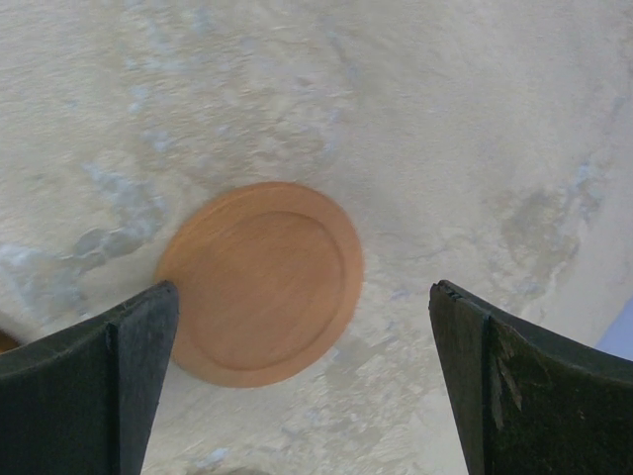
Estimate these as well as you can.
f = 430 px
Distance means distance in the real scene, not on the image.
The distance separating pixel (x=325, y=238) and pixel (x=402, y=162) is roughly 5cm.
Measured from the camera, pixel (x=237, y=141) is 15cm away.
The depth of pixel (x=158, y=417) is 17cm.
